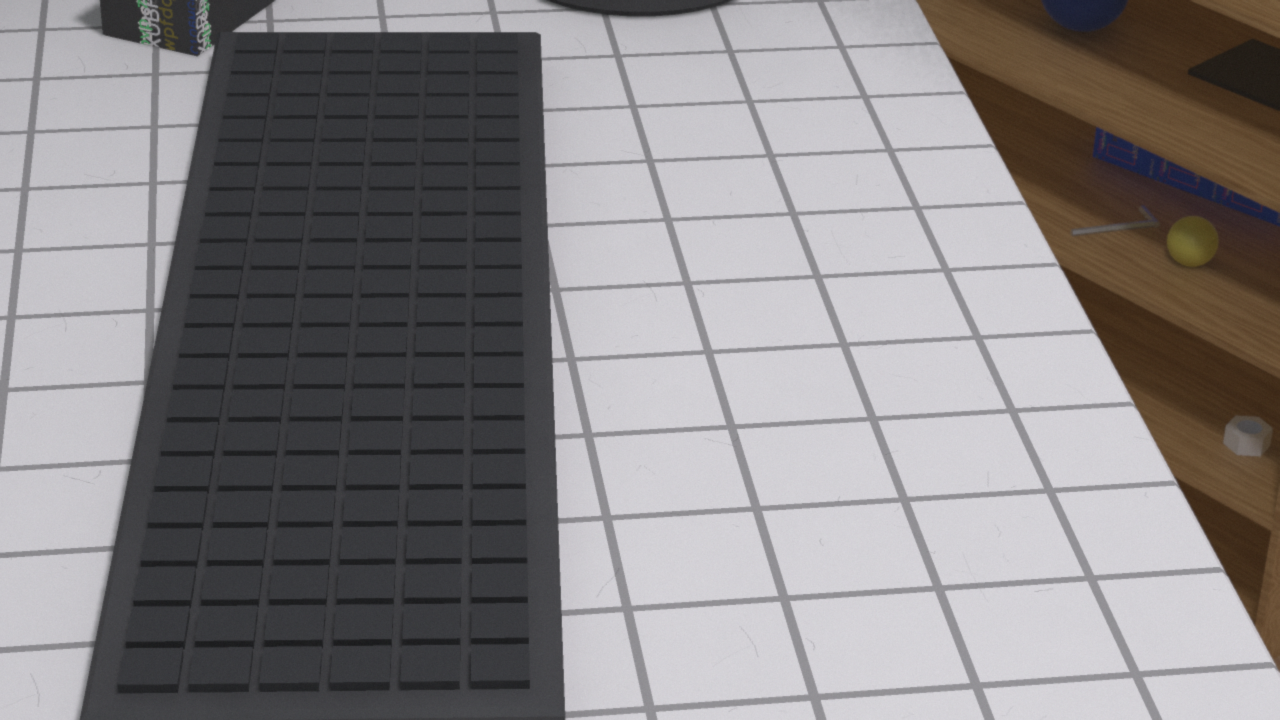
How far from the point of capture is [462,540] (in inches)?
31.81

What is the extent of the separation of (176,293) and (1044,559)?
1.001ft

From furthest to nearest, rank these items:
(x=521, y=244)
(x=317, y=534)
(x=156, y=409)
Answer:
(x=521, y=244), (x=156, y=409), (x=317, y=534)

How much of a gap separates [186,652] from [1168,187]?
165.0cm

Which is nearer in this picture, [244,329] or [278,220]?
[244,329]

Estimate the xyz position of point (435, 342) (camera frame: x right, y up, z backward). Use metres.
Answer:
(-0.067, 0.006, -0.897)

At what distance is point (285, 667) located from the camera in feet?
2.46

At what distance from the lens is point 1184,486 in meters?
2.38

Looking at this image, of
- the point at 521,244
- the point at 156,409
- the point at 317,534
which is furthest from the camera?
the point at 521,244

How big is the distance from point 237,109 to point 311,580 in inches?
11.95

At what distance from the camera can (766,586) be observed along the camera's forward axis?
32.10 inches

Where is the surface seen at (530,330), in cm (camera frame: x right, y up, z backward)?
(-3.6, 1.0, -91.0)

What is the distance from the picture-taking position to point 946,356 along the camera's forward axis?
929mm

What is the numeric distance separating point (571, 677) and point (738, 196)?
0.965ft

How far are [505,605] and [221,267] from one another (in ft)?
0.71

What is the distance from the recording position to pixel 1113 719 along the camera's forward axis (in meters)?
0.77

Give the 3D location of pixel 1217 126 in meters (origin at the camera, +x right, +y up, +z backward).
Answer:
(0.440, 0.178, -2.101)

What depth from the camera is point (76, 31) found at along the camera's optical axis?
44.60 inches

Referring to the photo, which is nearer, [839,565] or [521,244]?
[839,565]

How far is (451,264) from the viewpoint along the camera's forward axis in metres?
0.94

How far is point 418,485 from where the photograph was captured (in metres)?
0.83

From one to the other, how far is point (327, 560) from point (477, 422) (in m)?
0.08
